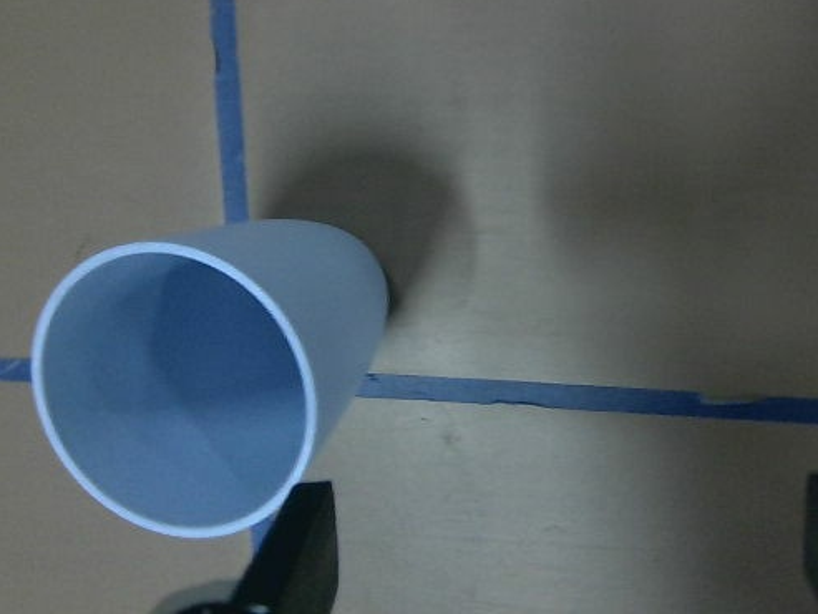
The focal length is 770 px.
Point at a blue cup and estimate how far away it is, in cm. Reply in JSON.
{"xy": [199, 357], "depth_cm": 26.3}
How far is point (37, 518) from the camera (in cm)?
33.1
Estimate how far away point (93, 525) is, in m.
0.327
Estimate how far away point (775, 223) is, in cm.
26.8
